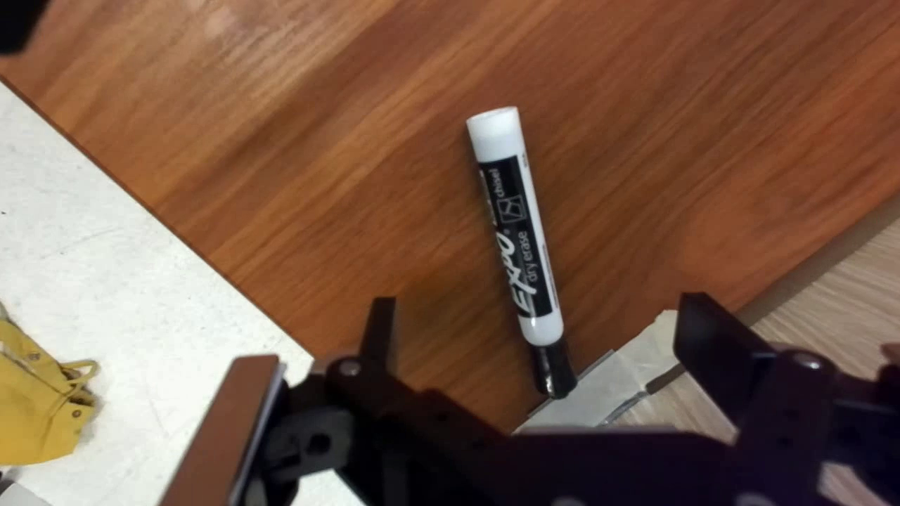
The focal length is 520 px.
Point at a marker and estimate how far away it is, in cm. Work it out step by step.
Position in the image: (517, 225)
Edges: (501, 260), (547, 249)
Apparent span = sqrt((547 - 501)^2 + (260 - 249)^2) = 47 px
Real span ≈ 1.8 cm
Depth = focal length * real span / apparent span = 520 * 1.8 / 47 = 19.9 cm
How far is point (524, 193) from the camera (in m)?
0.18
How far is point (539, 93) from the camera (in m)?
0.19
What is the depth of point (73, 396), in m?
0.98
